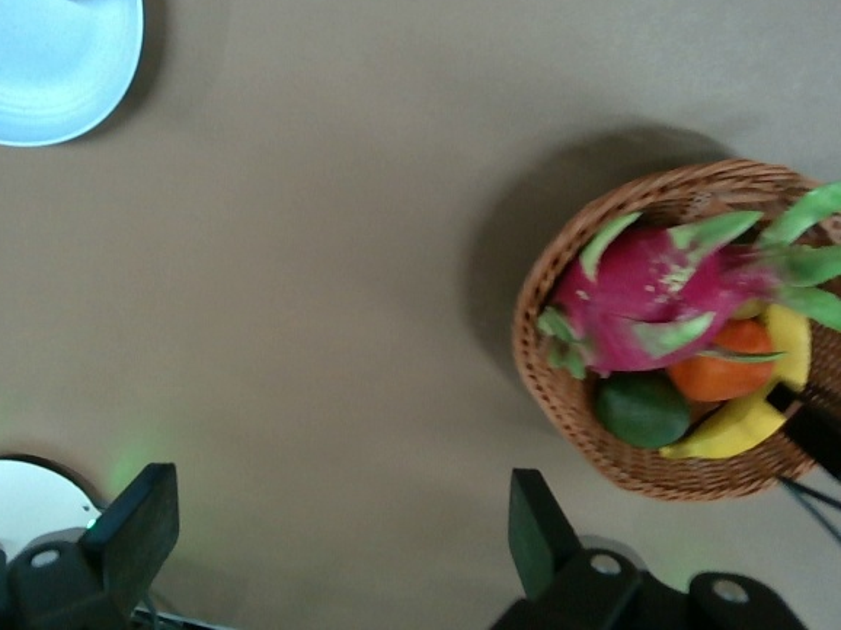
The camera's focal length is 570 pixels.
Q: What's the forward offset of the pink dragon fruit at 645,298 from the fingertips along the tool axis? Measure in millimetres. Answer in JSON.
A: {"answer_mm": 167}
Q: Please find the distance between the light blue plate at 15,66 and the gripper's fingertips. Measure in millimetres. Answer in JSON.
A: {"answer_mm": 368}
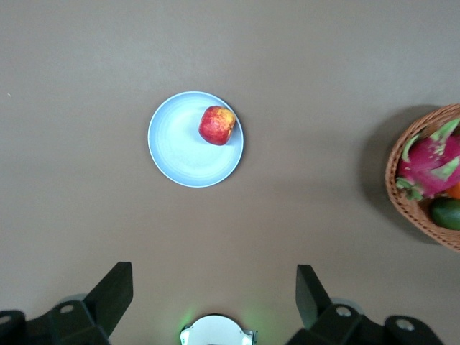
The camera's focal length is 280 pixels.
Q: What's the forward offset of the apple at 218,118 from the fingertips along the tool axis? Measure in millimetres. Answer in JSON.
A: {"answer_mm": 361}
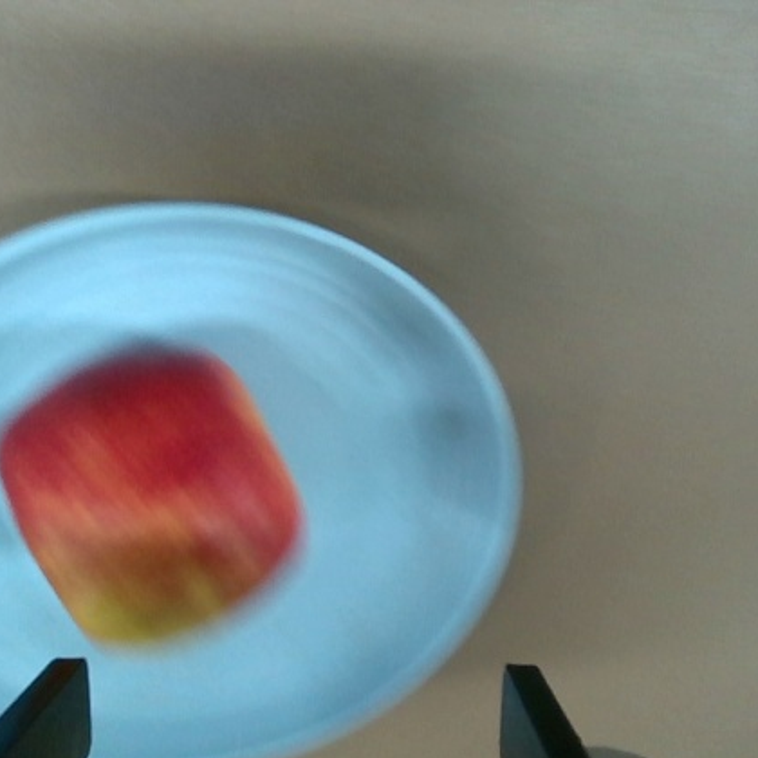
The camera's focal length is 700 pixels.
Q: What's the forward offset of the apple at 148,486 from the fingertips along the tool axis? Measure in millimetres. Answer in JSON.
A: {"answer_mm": 34}
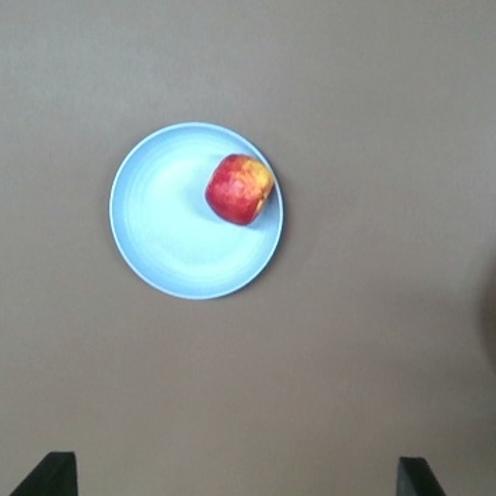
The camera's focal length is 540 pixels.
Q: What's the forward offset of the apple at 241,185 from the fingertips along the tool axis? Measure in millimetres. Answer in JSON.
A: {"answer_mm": 407}
